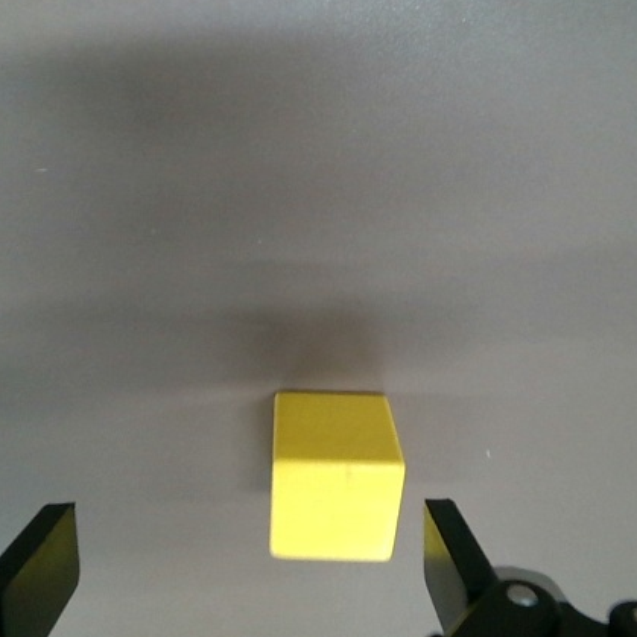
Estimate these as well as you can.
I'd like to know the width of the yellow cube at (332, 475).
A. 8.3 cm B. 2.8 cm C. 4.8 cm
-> C
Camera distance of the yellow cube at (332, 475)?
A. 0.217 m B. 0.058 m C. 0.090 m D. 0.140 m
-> A
